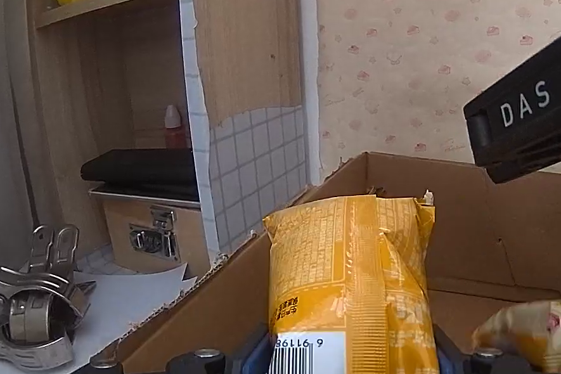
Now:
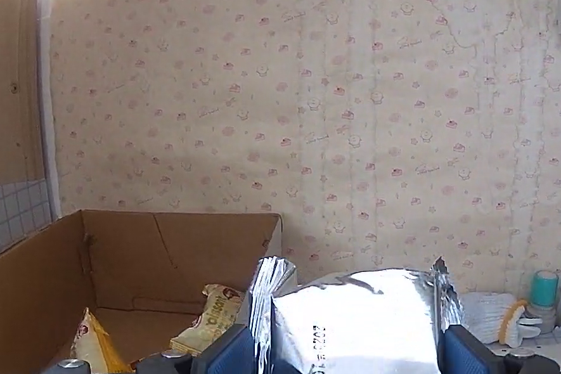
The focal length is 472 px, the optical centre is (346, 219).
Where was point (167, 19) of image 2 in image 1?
out of view
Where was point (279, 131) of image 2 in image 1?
out of view
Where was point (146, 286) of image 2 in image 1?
[449, 260]
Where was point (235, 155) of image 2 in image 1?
out of view
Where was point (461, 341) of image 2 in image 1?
on the gripper
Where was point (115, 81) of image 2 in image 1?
out of view
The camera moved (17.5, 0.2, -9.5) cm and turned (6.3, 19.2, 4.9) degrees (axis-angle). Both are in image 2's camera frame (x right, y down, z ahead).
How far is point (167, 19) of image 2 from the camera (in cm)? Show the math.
Match in image 1: out of view, so can't triangulate
Depth ≈ 41.8 cm
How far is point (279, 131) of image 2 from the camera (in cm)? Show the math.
Match in image 1: out of view, so can't triangulate
Depth ≈ 44.1 cm
